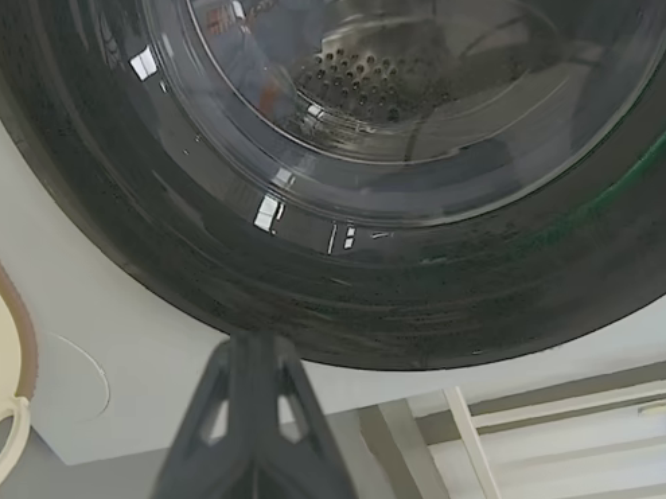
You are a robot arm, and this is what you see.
Tell me the distance from the camera to the point at (124, 279). In centimeters, please. Answer in JSON.
Answer: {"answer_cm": 46.2}
is the point at (311, 315) further away than 90 centimeters from cam
Answer in JSON.
Answer: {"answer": false}
Which is farther from the spot the photo was taken from, the point at (311, 320) or the point at (67, 141)? Answer in JSON.
Answer: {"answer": "point at (311, 320)"}
Say the depth of the point at (125, 28). In centimeters, please. Answer in JSON.
Answer: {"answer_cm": 35.7}
Work out how far the point at (468, 453) is from the camera's viewpoint. In centimeters, please. Answer in JSON.
Answer: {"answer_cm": 155.9}
